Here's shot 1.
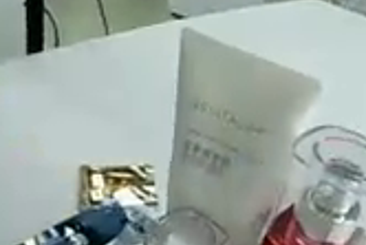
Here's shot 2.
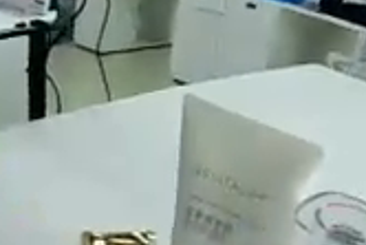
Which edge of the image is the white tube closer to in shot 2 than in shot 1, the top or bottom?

Bottom

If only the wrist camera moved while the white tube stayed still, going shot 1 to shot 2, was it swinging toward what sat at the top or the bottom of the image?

The top

